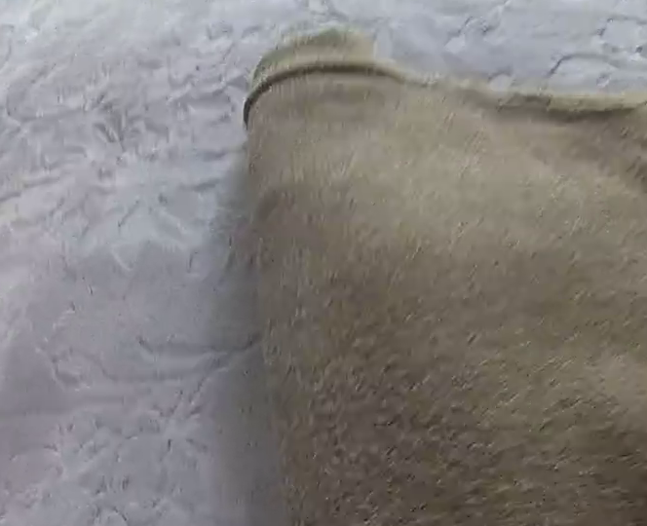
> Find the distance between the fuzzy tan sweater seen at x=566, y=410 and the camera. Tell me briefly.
Close to 11.1 centimetres.
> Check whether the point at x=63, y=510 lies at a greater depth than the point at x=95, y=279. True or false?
false
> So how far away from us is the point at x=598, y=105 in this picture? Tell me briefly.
About 20.7 centimetres.
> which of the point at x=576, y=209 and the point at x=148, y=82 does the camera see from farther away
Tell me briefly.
The farther one is the point at x=148, y=82.
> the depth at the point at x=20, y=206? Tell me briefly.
About 23.8 centimetres.
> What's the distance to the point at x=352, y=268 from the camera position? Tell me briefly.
The depth is 14.1 centimetres.
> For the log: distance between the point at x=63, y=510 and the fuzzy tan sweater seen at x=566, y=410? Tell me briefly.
It comes to 13.9 centimetres.
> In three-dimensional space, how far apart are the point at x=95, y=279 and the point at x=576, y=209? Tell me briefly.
Roughly 16.1 centimetres.
